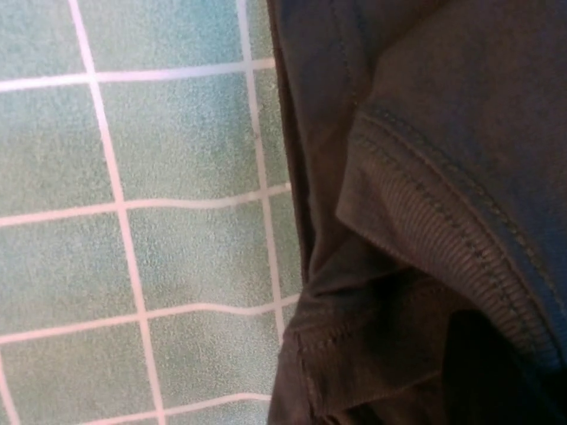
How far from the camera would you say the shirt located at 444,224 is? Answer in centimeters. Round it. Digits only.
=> 10
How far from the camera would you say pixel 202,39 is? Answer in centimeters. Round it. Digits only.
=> 15
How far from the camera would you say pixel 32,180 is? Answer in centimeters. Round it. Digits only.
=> 16
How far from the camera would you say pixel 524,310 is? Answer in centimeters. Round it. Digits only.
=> 10
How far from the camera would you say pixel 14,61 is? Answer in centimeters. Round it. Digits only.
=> 15
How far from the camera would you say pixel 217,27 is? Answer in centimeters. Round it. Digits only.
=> 15
